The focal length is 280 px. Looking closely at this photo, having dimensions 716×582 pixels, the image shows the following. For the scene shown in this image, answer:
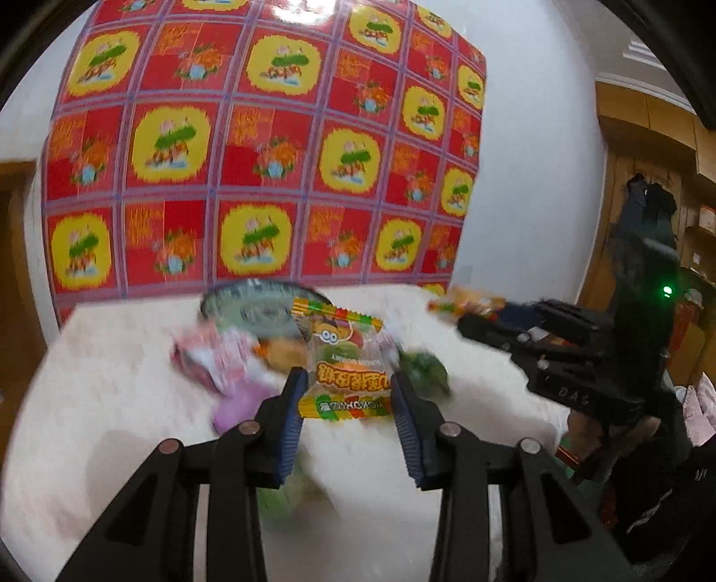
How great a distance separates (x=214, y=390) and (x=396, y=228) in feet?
1.495

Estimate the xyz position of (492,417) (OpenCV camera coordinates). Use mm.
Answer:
(148, 114, 232)

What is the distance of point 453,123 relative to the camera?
48.1cm

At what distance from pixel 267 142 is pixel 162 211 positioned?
0.610 feet

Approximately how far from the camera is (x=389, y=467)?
17.5 cm

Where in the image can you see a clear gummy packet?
(345,358)

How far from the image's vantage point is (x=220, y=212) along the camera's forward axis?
361mm

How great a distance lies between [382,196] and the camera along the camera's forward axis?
19.19 inches

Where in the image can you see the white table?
[111,403]

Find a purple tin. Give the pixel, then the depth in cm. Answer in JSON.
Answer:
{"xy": [237, 403], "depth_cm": 18.7}

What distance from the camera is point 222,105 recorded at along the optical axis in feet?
0.926

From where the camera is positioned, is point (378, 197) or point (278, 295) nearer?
point (278, 295)

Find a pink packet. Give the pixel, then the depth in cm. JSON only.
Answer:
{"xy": [210, 353], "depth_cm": 20.7}

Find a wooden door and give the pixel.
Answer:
(608,201)

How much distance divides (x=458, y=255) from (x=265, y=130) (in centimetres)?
56.2

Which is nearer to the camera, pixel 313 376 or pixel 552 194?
pixel 313 376

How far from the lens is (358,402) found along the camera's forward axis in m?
0.109

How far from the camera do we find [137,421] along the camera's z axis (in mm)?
155

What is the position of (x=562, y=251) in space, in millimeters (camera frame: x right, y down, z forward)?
(1238, -309, 1183)

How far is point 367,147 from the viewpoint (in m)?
0.427

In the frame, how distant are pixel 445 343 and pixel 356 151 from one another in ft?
1.133

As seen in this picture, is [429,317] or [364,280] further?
[364,280]

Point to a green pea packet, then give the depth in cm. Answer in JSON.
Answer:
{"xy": [425, 367], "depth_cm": 24.9}
